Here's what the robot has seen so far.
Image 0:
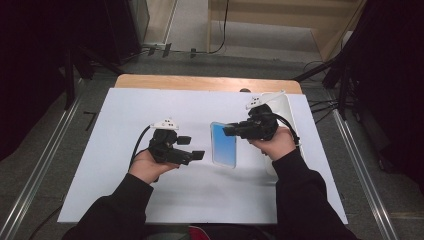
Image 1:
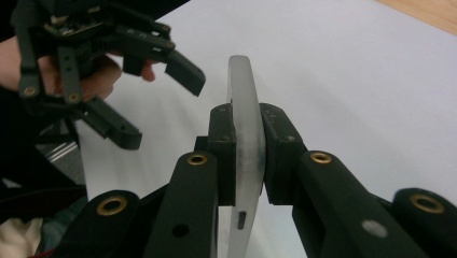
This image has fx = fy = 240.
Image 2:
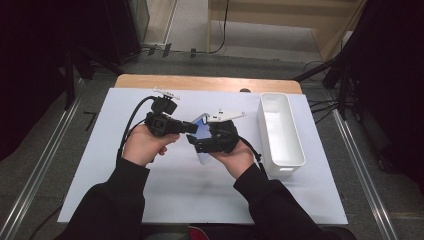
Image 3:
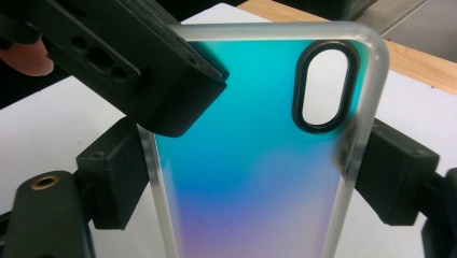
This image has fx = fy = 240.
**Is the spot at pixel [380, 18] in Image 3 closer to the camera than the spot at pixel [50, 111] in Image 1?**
no

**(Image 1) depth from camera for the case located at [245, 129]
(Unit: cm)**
9.3

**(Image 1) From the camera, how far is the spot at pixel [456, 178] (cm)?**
20.9

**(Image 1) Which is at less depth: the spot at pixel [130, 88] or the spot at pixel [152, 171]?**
spot at pixel [152, 171]

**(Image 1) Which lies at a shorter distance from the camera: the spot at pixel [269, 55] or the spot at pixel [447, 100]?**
spot at pixel [447, 100]

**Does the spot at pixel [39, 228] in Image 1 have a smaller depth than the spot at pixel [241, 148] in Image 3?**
no

